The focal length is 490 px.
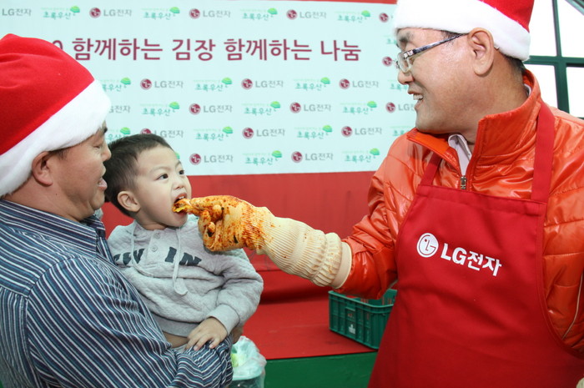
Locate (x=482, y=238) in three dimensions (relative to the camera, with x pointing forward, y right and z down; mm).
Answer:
(1143, 449, 104)

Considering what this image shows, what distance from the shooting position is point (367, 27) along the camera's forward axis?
3.58 metres

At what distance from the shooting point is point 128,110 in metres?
3.30

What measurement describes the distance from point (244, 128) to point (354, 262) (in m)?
2.28

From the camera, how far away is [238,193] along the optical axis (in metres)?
3.46

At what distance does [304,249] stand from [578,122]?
2.42 ft

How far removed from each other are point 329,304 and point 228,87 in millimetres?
1654

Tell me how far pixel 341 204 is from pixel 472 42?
7.91 feet

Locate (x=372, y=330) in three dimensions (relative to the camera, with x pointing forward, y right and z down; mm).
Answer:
(2637, 437, 738)

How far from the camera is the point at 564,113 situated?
1.23 metres

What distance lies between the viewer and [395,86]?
142 inches

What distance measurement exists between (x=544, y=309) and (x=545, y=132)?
15.9 inches

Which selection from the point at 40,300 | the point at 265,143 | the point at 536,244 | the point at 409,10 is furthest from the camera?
the point at 265,143

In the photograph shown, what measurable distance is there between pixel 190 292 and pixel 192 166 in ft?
7.09

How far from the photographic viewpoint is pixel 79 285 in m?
0.89

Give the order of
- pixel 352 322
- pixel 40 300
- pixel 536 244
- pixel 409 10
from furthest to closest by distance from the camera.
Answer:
pixel 352 322 > pixel 409 10 > pixel 536 244 > pixel 40 300

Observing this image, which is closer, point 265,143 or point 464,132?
point 464,132

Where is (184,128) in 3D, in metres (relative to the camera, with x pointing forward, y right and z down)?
(3.35, -0.74, -0.45)

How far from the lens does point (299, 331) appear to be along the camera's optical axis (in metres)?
2.97

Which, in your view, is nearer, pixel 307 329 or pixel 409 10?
pixel 409 10

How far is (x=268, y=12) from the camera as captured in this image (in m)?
3.49

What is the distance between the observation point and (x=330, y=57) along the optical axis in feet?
11.6
